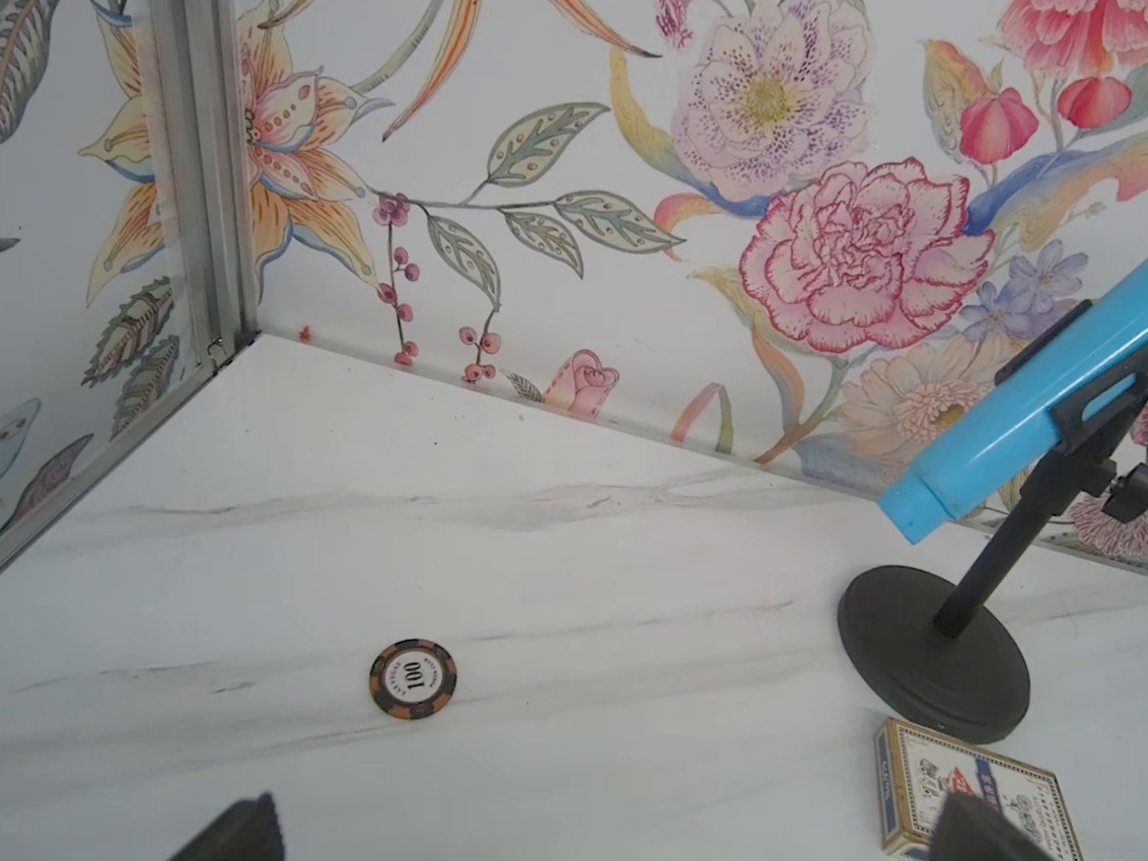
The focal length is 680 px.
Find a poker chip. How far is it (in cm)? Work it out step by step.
Pixel: (412, 676)
Edge pixels: (369, 679), (455, 679)
Apparent size = 455 - 369 = 86 px
Actual size ≈ 4.0 cm
Distance = focal length * actual size / apparent size = 680 * 4.0 / 86 = 31.6 cm
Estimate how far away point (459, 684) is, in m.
0.330
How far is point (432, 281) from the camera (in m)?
0.514
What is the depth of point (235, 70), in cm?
45.5
